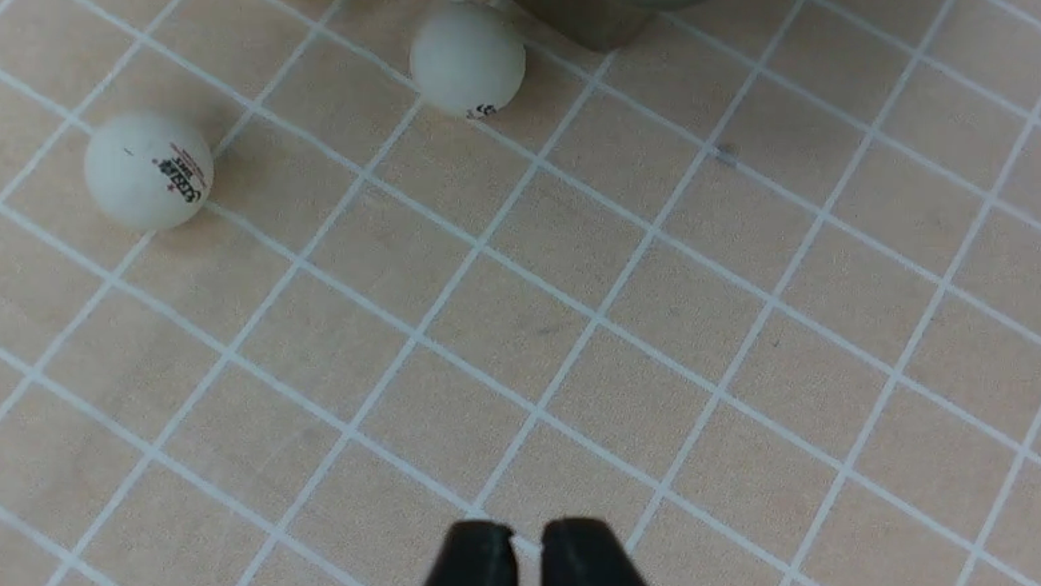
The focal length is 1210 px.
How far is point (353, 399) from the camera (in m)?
0.396
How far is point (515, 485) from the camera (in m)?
0.390
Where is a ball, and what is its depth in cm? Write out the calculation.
Pixel: (148, 151)
Edges: (84, 170), (212, 170)
Size in pixels = 212 - 84 = 128 px
Actual size ≈ 3.9 cm
Depth = focal length * actual size / size in pixels = 1210 * 3.9 / 128 = 36.9 cm
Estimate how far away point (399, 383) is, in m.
0.399
